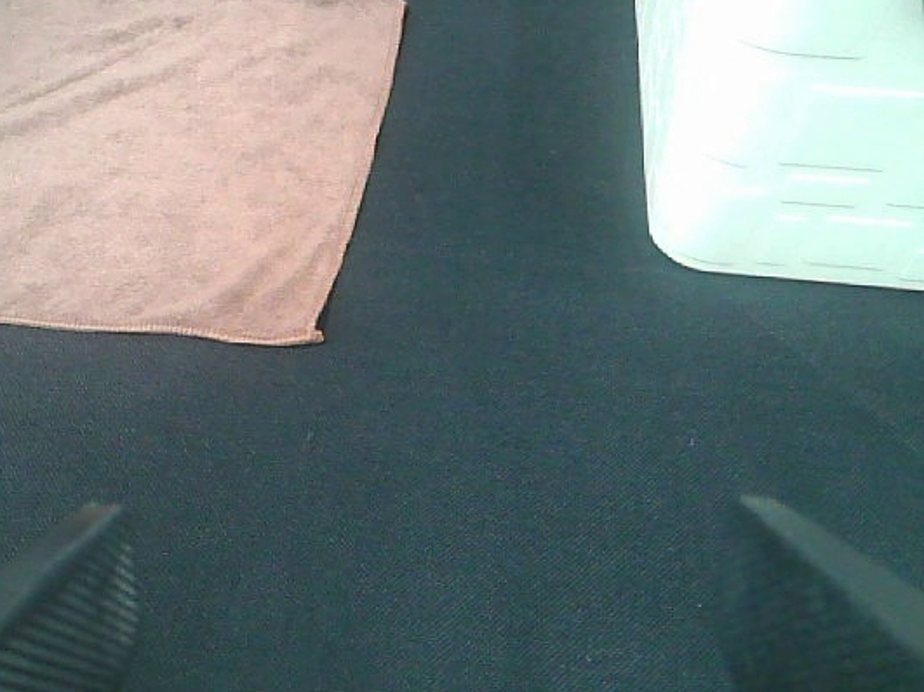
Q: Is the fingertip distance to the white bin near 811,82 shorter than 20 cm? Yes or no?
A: no
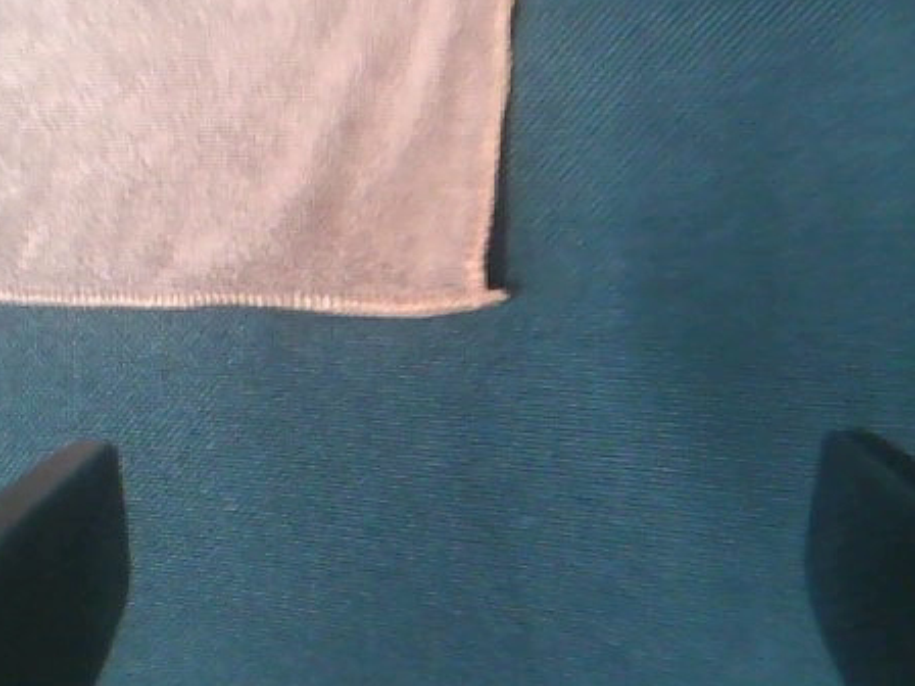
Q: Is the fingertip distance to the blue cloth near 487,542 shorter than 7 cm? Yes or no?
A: no
